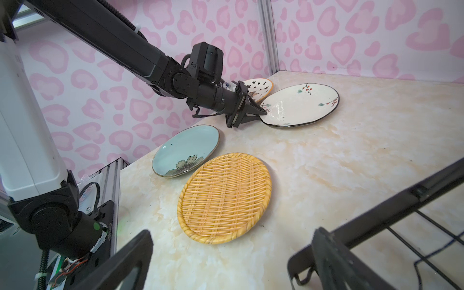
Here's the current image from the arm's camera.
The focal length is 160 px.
Relative to the teal-grey plate at 186,151, is the white plate at 297,106 on the left or the right in the image?
right

When the white plate at 297,106 is moved to the teal-grey plate at 186,151, is the motion up or down in the image?
down

